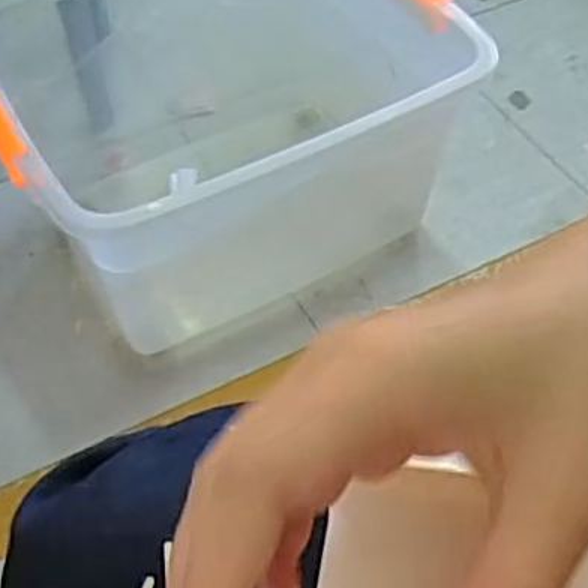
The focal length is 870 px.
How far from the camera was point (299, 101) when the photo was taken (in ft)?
4.064

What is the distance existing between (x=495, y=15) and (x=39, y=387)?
0.961 meters

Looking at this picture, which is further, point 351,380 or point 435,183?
point 435,183

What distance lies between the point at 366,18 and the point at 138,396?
0.575 metres

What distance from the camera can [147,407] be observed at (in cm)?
102.2

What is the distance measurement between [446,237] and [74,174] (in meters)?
0.513

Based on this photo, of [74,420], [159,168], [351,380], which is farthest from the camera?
[159,168]

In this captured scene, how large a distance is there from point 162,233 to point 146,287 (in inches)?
5.75

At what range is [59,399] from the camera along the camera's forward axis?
1024 mm

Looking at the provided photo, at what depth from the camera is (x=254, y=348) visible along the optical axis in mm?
1061

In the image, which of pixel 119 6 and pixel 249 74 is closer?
pixel 119 6

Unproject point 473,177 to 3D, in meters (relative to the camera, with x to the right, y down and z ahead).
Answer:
(0.251, -0.163, 1.218)

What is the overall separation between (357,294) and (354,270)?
30mm

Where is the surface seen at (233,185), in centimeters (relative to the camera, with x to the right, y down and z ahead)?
(-5.7, -10.3, 81.3)

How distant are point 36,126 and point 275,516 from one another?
1067 mm

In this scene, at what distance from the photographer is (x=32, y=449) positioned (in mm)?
977

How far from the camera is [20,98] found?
111.3 centimetres

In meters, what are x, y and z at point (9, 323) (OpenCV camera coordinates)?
(-0.356, 0.036, 1.089)

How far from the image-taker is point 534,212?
119.0 centimetres

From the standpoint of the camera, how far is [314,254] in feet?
3.565

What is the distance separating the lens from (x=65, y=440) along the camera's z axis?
0.985 m

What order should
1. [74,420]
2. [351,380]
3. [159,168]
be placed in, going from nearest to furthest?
[351,380] → [74,420] → [159,168]

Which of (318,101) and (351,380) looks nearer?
(351,380)
